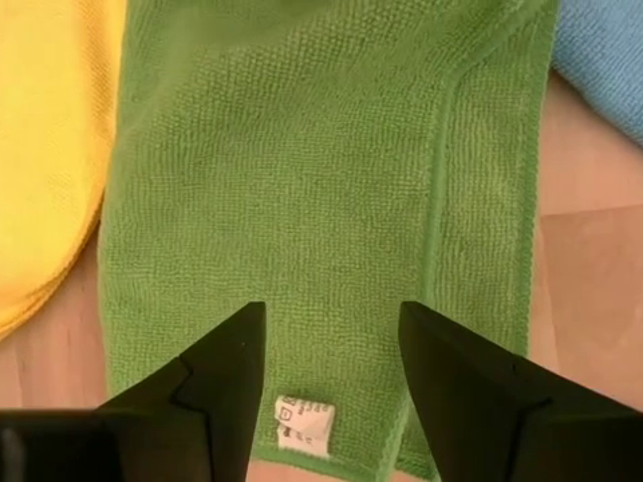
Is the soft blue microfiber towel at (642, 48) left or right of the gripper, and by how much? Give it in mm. 116 mm to the right
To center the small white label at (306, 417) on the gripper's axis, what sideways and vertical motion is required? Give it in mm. 9 mm to the left; 66 mm down
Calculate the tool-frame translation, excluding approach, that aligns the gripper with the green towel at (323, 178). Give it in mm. 3 mm to the left; 20 mm up
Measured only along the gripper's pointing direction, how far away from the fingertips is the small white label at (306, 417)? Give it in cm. 3.8 cm
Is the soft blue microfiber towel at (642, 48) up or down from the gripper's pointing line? up
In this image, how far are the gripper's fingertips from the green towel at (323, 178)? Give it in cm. 7.1 cm
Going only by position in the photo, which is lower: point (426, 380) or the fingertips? point (426, 380)
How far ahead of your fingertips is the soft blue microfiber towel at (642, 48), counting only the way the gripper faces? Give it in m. 0.081 m
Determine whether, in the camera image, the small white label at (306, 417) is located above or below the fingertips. below
